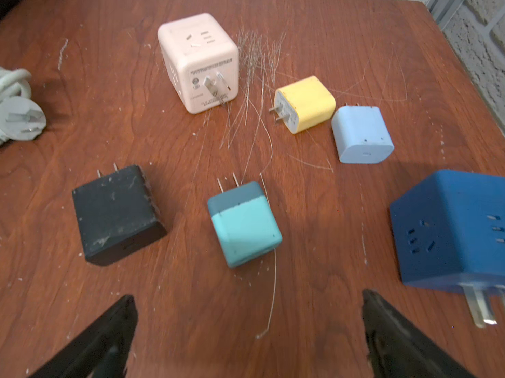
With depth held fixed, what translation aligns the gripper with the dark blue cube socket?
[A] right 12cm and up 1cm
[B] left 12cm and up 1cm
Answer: [A]
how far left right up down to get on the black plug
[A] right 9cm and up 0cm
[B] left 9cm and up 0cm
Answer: [B]
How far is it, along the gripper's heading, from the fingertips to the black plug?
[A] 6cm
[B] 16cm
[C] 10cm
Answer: [A]
